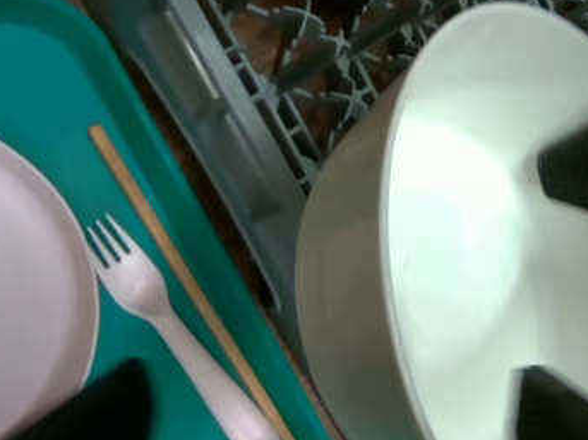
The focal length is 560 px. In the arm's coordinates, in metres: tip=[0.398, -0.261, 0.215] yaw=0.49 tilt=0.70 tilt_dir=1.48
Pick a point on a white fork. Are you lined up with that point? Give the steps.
White fork: at (126, 271)
Going straight down, the gripper lands at: (159, 298)
Gap right in the image ~ -0.016 m
Gap up in the image ~ 0.014 m
Image right, in the arm's axes = (cos(yaw), sin(yaw)) = (cos(0.49), sin(0.49)) = (0.882, 0.471)
Image up, in the arm's axes = (-sin(yaw), cos(yaw)) = (-0.471, 0.882)
Move = gap right * image right + gap up * image up = -0.016 * (0.882, 0.471) + 0.014 * (-0.471, 0.882) = (-0.021, 0.005) m
New position = tip + move = (0.398, -0.261) + (-0.021, 0.005) = (0.377, -0.256) m
Length of the move = sqrt((-0.021)**2 + 0.005**2) = 0.022 m
Lined up (within 0.02 m)? 0.022 >= 0.02, so no
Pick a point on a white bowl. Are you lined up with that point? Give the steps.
White bowl: at (515, 298)
Going straight down, the gripper lands at: (159, 298)
Gap right in the image ~ 0.088 m
Gap up in the image ~ 0.010 m
Image right, in the arm's axes = (cos(yaw), sin(yaw)) = (cos(0.49), sin(0.49)) = (0.882, 0.471)
Image up, in the arm's axes = (-sin(yaw), cos(yaw)) = (-0.471, 0.882)
Move = gap right * image right + gap up * image up = 0.088 * (0.882, 0.471) + 0.010 * (-0.471, 0.882) = (0.073, 0.050) m
New position = tip + move = (0.398, -0.261) + (0.073, 0.050) = (0.471, -0.211) m
Length of the move = sqrt(0.073**2 + 0.050**2) = 0.088 m
Lined up (within 0.02 m)? 0.088 >= 0.02, so no
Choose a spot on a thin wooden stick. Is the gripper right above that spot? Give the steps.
Thin wooden stick: at (100, 137)
Going straight down, the gripper lands at: (159, 298)
Gap right in the image ~ -0.032 m
Gap up in the image ~ 0.080 m
Image right, in the arm's axes = (cos(yaw), sin(yaw)) = (cos(0.49), sin(0.49)) = (0.882, 0.471)
Image up, in the arm's axes = (-sin(yaw), cos(yaw)) = (-0.471, 0.882)
Move = gap right * image right + gap up * image up = -0.032 * (0.882, 0.471) + 0.080 * (-0.471, 0.882) = (-0.066, 0.055) m
New position = tip + move = (0.398, -0.261) + (-0.066, 0.055) = (0.332, -0.206) m
Length of the move = sqrt((-0.066)**2 + 0.055**2) = 0.086 m
Lined up (within 0.02 m)? 0.086 >= 0.02, so no
